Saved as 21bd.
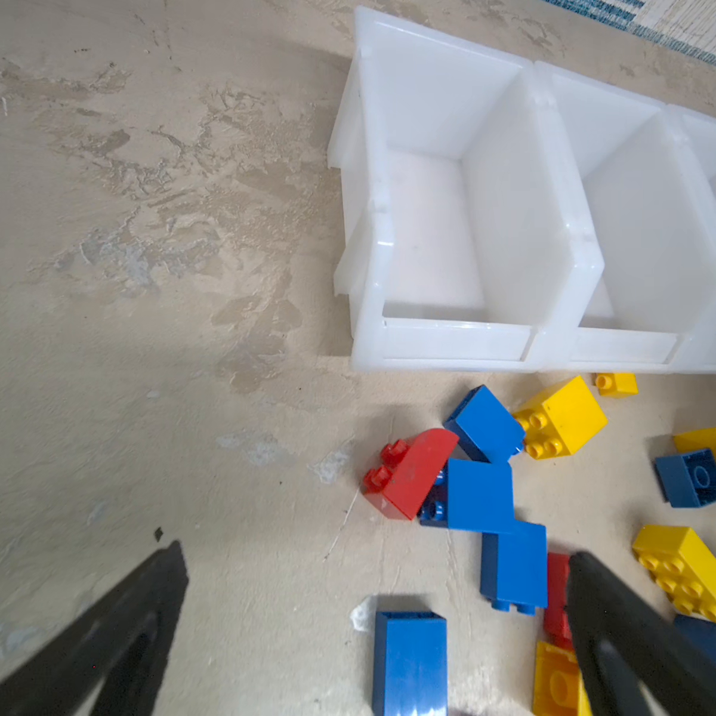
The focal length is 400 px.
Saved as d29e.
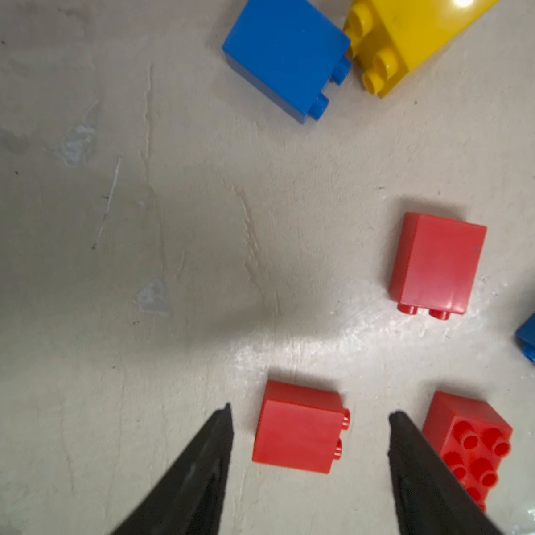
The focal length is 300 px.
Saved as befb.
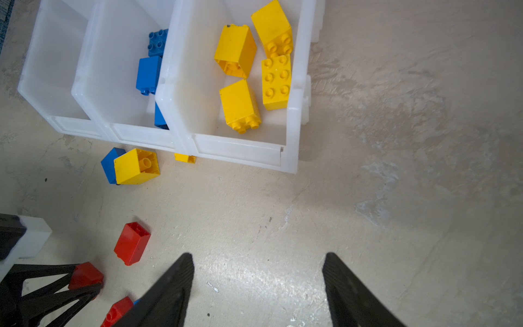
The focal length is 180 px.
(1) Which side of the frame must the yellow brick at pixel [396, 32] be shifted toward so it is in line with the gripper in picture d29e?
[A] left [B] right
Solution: [A] left
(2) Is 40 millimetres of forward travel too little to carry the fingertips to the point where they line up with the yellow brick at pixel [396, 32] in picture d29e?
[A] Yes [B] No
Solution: [A] Yes
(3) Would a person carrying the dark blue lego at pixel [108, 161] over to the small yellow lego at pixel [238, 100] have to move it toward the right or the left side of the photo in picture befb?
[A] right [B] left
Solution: [A] right
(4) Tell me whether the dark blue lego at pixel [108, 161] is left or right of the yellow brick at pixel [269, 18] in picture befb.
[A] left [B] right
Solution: [A] left
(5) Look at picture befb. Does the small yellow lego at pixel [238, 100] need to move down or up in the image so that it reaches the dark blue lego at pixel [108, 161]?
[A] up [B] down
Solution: [B] down
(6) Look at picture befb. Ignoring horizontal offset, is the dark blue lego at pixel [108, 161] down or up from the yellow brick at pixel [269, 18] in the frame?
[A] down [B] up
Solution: [A] down
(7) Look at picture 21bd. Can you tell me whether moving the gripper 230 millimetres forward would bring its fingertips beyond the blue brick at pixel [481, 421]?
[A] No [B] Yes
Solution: [B] Yes
